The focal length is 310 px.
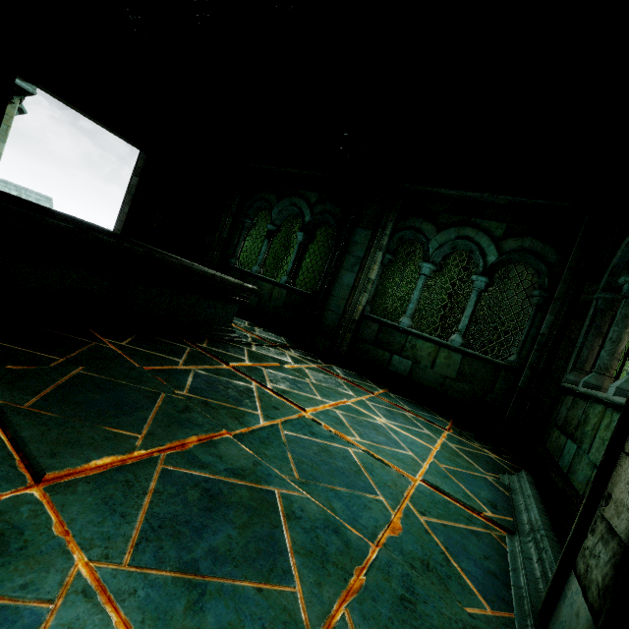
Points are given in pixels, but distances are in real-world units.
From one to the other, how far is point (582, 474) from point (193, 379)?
3.49m

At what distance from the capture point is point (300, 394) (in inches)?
140

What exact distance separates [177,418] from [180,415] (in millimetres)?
51

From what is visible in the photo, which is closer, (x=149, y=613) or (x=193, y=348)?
(x=149, y=613)

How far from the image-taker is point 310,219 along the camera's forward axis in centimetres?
723

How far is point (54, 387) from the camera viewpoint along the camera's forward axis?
1.93 m

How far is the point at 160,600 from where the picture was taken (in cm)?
102

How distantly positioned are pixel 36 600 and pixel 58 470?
0.54 metres

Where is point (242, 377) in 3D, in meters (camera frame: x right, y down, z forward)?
(-0.80, 0.71, 3.50)

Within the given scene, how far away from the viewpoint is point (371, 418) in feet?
12.4

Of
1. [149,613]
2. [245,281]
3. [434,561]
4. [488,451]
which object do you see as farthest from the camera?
[245,281]

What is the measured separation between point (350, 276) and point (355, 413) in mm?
3160

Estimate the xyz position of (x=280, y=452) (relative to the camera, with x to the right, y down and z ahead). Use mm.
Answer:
(-244, 994, 2264)

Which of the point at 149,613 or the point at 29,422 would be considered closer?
the point at 149,613

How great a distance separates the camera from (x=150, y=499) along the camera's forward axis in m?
1.41

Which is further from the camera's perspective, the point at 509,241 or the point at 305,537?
the point at 509,241

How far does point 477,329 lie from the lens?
1470cm

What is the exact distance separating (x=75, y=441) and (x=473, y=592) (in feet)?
6.91

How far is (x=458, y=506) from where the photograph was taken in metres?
2.39

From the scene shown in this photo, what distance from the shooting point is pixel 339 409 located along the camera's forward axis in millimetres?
3662

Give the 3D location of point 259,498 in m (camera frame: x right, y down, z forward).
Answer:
(-0.29, 0.98, 1.67)

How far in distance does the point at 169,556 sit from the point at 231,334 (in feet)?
13.5

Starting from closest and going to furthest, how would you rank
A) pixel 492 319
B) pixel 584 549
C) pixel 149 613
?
pixel 149 613 → pixel 584 549 → pixel 492 319
